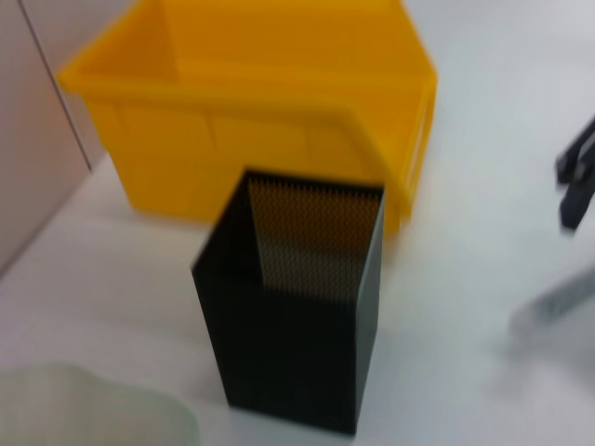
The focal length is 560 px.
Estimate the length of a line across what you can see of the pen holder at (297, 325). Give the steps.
True size: about 12.7 cm
Edge pixels: (269, 415), (300, 177)
Size in the image = sqrt((300 - 269)^2 + (415 - 177)^2) = 240 px
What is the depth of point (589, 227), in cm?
37.2
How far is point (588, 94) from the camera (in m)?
0.474
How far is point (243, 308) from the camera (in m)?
0.244
